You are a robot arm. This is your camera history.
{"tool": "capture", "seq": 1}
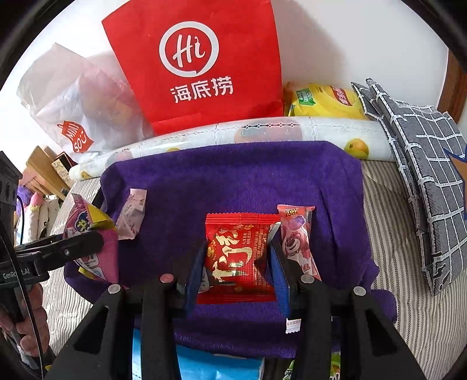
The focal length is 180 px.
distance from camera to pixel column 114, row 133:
10.1 inches
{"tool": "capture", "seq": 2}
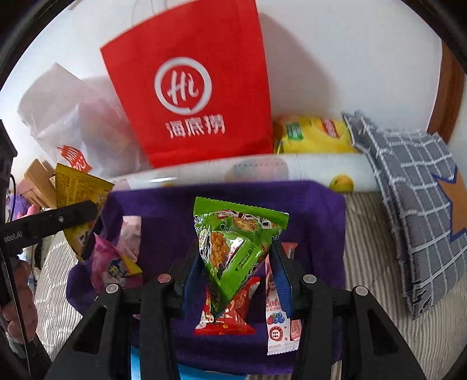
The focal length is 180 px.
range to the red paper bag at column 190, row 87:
7.7 inches
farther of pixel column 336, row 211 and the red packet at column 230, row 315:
pixel column 336, row 211
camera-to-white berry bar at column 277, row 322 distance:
4.7 inches
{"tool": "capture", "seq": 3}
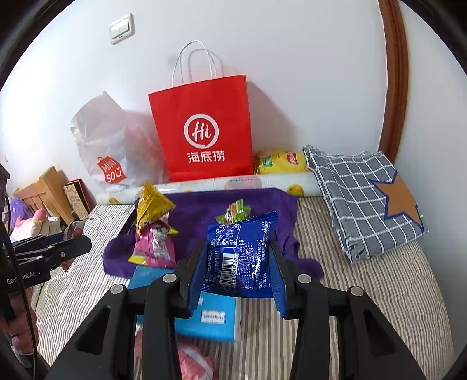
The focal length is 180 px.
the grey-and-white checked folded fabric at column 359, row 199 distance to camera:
12.9 inches
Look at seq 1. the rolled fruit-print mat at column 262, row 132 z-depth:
8.1 inches
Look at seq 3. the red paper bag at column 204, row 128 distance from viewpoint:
14.9 inches
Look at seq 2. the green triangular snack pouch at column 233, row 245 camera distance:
3.7 inches
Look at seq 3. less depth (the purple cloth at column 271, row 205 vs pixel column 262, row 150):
the purple cloth at column 271, row 205
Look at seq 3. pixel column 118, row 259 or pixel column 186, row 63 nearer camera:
pixel column 118, row 259
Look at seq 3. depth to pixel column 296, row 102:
16.5 inches
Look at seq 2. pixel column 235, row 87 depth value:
7.5 inches
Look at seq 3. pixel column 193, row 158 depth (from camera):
16.9 inches
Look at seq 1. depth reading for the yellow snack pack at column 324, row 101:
8.9 inches
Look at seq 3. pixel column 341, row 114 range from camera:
16.6 inches
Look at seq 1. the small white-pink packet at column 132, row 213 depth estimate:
7.6 inches
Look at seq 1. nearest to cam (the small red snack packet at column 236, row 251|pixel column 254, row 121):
the small red snack packet at column 236, row 251
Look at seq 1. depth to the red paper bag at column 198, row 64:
7.1 inches
